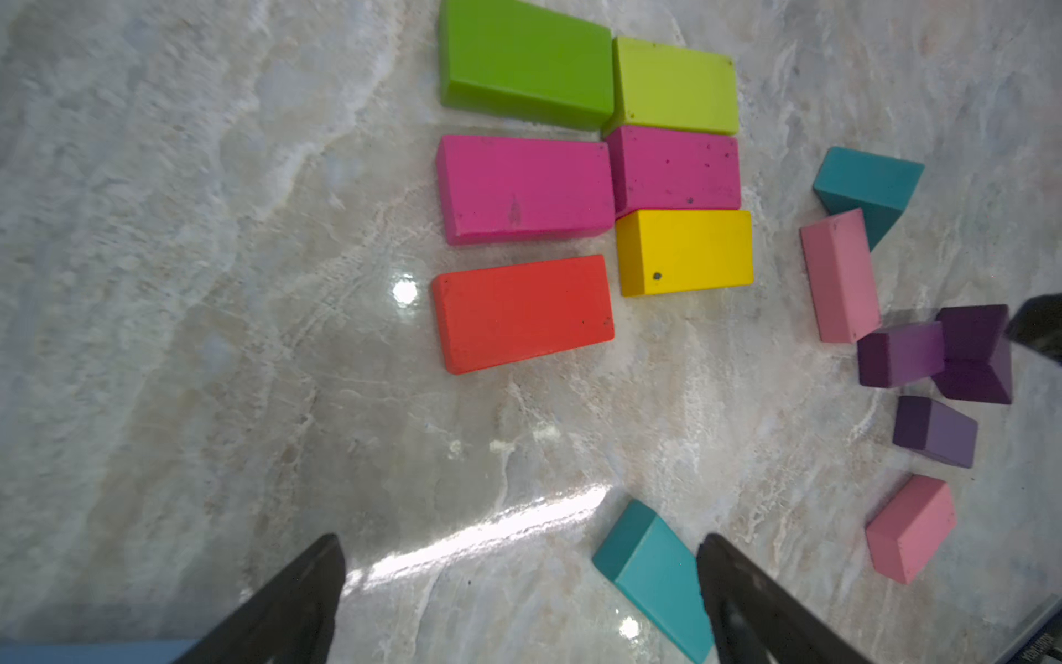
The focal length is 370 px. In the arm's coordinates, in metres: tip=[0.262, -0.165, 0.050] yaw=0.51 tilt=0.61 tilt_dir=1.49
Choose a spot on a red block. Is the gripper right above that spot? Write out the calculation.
Red block: pixel (518, 312)
Where the gripper would land: (482, 493)
Gap right in the image ≈ 0.009 m
Gap up in the image ≈ 0.058 m
Image right, in the arm's axes = (cos(yaw), sin(yaw)) = (cos(0.51), sin(0.51)) = (0.873, 0.488)
Image up, in the arm's axes = (-sin(yaw), cos(yaw)) = (-0.488, 0.873)
Move = gap right · image right + gap up · image up = 0.009 · (0.873, 0.488) + 0.058 · (-0.488, 0.873) = (-0.020, 0.055) m
Goal = tip + move = (0.262, -0.165) + (-0.020, 0.055) = (0.242, -0.110) m
Length of the move = √((-0.020)² + 0.055²) = 0.059 m
Lined up (within 0.02 m)? 0.059 ≥ 0.02, so no
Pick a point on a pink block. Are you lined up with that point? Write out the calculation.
Pink block: pixel (518, 187)
Where the gripper would land: (482, 493)
Gap right in the image ≈ 0.008 m
Gap up in the image ≈ 0.096 m
Image right, in the arm's axes = (cos(yaw), sin(yaw)) = (cos(0.51), sin(0.51)) = (0.873, 0.488)
Image up, in the arm's axes = (-sin(yaw), cos(yaw)) = (-0.488, 0.873)
Move = gap right · image right + gap up · image up = 0.008 · (0.873, 0.488) + 0.096 · (-0.488, 0.873) = (-0.040, 0.088) m
Goal = tip + move = (0.262, -0.165) + (-0.040, 0.088) = (0.222, -0.077) m
Length of the move = √((-0.040)² + 0.088²) = 0.097 m
Lined up (within 0.02 m)? 0.097 ≥ 0.02, so no
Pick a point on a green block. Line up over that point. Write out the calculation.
Green block: pixel (525, 61)
Where the gripper would land: (482, 493)
Gap right in the image ≈ 0.011 m
Gap up in the image ≈ 0.136 m
Image right, in the arm's axes = (cos(yaw), sin(yaw)) = (cos(0.51), sin(0.51)) = (0.873, 0.488)
Image up, in the arm's axes = (-sin(yaw), cos(yaw)) = (-0.488, 0.873)
Move = gap right · image right + gap up · image up = 0.011 · (0.873, 0.488) + 0.136 · (-0.488, 0.873) = (-0.057, 0.124) m
Goal = tip + move = (0.262, -0.165) + (-0.057, 0.124) = (0.205, -0.041) m
Length of the move = √((-0.057)² + 0.124²) = 0.136 m
Lined up to begin with (within 0.02 m)? 0.136 ≥ 0.02, so no
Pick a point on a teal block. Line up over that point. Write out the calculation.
Teal block: pixel (643, 559)
Where the gripper would land: (482, 493)
Gap right in the image ≈ 0.058 m
Gap up in the image ≈ -0.027 m
Image right, in the arm's axes = (cos(yaw), sin(yaw)) = (cos(0.51), sin(0.51)) = (0.873, 0.488)
Image up, in the arm's axes = (-sin(yaw), cos(yaw)) = (-0.488, 0.873)
Move = gap right · image right + gap up · image up = 0.058 · (0.873, 0.488) + (-0.027) · (-0.488, 0.873) = (0.064, 0.005) m
Goal = tip + move = (0.262, -0.165) + (0.064, 0.005) = (0.326, -0.160) m
Length of the move = √(0.064² + 0.005²) = 0.064 m
Lined up to begin with (within 0.02 m)? 0.064 ≥ 0.02, so no
